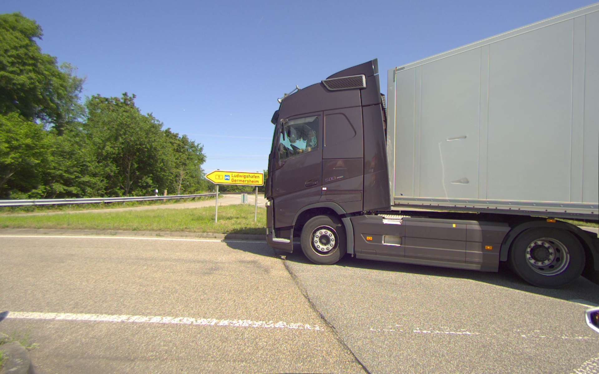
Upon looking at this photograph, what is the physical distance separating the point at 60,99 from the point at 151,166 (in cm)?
2063

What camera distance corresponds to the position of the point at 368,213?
7.28 m

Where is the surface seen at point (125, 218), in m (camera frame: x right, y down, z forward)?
(-6.47, 1.02, 11.26)

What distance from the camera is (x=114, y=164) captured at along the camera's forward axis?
33.8 m

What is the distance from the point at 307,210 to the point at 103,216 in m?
10.4

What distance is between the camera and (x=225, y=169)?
1207cm

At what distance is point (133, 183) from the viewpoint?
32.8 meters

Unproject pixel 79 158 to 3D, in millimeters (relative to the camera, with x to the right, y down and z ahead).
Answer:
(-18556, -2496, 25655)

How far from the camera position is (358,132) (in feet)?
19.9

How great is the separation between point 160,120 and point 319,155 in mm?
28822

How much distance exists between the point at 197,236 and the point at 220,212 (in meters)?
6.20

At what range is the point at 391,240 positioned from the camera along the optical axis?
19.2ft

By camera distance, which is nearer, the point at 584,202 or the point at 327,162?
the point at 584,202

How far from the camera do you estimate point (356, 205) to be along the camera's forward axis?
20.1ft

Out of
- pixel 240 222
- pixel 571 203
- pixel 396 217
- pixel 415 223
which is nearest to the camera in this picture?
pixel 571 203

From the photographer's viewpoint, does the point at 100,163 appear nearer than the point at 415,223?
No

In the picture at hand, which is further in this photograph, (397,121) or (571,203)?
(397,121)

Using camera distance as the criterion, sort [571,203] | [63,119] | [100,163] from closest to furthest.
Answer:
1. [571,203]
2. [100,163]
3. [63,119]

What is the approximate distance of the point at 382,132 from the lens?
5956 millimetres

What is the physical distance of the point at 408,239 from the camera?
5865mm

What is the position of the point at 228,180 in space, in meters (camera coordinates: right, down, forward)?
(-2.87, -0.34, 12.10)

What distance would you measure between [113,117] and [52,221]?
76.7 feet

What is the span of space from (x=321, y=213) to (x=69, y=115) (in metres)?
45.7
